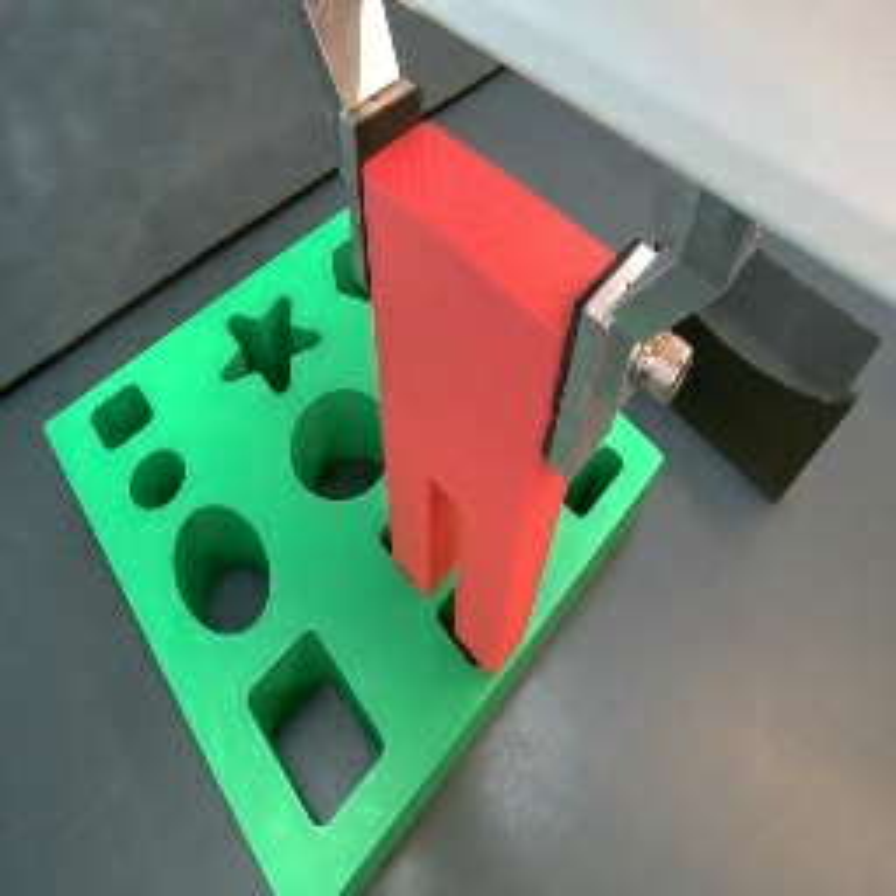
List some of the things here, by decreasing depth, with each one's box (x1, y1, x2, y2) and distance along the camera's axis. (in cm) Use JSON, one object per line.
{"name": "black curved plastic part", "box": [672, 252, 878, 500], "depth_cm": 37.0}
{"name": "green shape sorting board", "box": [49, 214, 662, 896], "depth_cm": 27.1}

